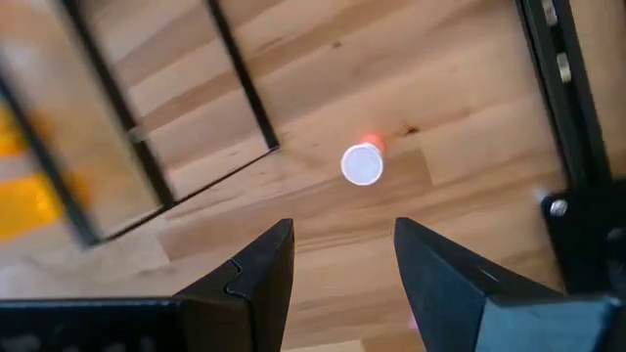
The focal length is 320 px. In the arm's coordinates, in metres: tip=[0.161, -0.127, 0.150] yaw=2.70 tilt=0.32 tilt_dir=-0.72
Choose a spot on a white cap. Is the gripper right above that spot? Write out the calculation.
White cap: pixel (362, 163)
Where the gripper would land: (384, 164)
Offset right in the picture ≈ -0.014 m
Offset up in the picture ≈ 0.000 m
Picture right, in the arm's axes = (cos(yaw), sin(yaw)) = (cos(2.70), sin(2.70)) = (-0.904, 0.427)
Picture up, in the arm's axes = (-sin(yaw), cos(yaw)) = (-0.427, -0.904)
Move = offset right × picture right + offset up × picture up = -0.014 × (-0.904, 0.427) + 0.000 × (-0.427, -0.904) = (0.013, -0.006) m
Goal = tip + move = (0.161, -0.127) + (0.013, -0.006) = (0.174, -0.133) m
Distance to move = √(0.013² + (-0.006)²) = 0.014 m
Lined up (within 0.02 m)? 0.014 < 0.02, so yes
